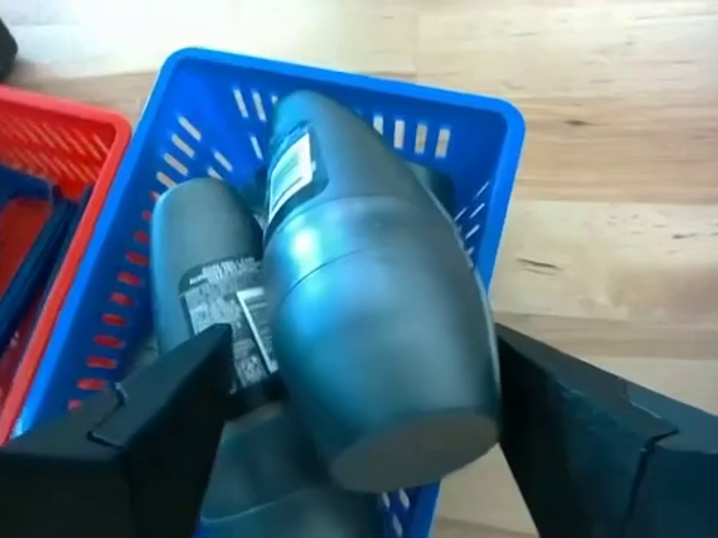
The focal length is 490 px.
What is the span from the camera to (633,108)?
19.9 cm

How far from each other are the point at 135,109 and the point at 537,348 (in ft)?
0.667

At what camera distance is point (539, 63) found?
0.207 m

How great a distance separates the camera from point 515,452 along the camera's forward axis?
0.097 metres

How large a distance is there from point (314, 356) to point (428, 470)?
0.029 meters

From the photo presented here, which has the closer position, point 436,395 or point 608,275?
point 436,395

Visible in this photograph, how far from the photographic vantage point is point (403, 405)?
73mm

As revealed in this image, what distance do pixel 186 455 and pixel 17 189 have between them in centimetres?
18.4

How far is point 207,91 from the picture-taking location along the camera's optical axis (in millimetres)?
161

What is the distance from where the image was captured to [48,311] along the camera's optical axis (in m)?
0.133

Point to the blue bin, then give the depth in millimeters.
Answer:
(186, 103), 158 millimeters

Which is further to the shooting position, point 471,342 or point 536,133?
point 536,133

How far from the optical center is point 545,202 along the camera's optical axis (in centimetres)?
19.2

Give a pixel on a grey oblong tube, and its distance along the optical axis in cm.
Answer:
(364, 329), 7.7 cm

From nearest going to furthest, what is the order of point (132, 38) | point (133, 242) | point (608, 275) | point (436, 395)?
1. point (436, 395)
2. point (133, 242)
3. point (608, 275)
4. point (132, 38)

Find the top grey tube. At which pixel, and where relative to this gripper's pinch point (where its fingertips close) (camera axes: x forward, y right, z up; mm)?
(442,372), offset (-34, 11, 3)

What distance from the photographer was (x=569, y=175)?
0.194 m

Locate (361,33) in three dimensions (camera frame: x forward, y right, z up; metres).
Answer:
(0.217, 0.001, 0.105)

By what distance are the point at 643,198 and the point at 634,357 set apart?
0.197ft

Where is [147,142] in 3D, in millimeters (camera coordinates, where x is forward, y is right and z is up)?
(147, -66, 40)
